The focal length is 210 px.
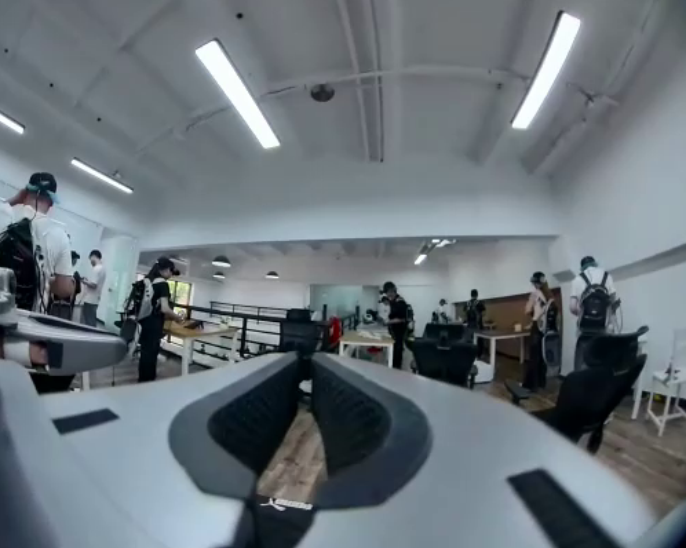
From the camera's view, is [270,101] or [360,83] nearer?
[360,83]

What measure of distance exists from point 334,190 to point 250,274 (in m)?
3.541

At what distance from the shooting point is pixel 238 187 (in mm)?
3215

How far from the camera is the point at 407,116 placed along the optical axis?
7.193ft

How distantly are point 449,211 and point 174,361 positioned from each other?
15.824 feet

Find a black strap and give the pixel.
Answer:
[276,532]

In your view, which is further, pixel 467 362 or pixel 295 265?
pixel 295 265

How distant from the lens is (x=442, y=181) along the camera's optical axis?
279.5 centimetres

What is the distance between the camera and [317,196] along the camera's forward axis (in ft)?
9.870

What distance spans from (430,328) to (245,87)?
7.940 ft

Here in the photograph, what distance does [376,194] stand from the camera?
2.893 meters

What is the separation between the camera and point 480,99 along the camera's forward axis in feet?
5.852

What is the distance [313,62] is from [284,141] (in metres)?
1.336

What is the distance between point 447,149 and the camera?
2.711m

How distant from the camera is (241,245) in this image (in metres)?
3.125

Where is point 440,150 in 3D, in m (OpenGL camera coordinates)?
(1.544, 1.829, -2.760)

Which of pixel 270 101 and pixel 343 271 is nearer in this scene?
pixel 270 101

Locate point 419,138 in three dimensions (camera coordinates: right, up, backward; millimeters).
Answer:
(1151, 1892, -2559)
